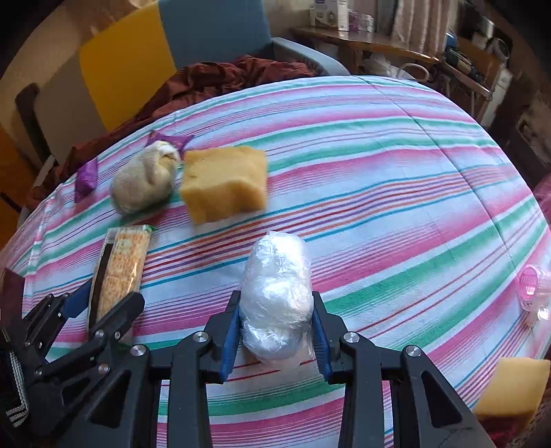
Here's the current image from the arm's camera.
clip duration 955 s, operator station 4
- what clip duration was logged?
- The logged clip duration is 955 s.
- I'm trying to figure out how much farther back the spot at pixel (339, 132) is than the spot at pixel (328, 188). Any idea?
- 0.035 metres
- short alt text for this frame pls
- Two black robot grippers over a striped cloth
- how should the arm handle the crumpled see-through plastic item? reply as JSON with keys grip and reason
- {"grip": "light", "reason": "thin plastic looks easy to crush"}
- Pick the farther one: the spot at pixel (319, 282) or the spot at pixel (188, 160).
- The spot at pixel (188, 160)
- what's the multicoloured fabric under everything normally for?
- Covering a table
